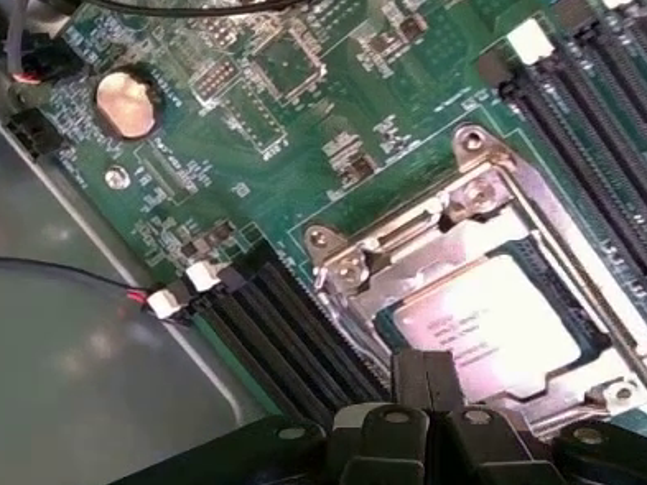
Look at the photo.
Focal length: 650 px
farther from lens, the green motherboard at (392, 40) or the coin battery at (129, 101): the coin battery
the spot at pixel (581, 406) / the green motherboard at (392, 40) distance: 11.9 cm
z offset the spot at pixel (71, 290) from the spot at pixel (389, 433): 10.2 cm
distance from camera to the cpu at (498, 316): 18.0 cm
the spot at pixel (443, 222) distance from viewpoint: 17.6 cm
lens-to-spot at pixel (32, 418) distance: 18.1 cm
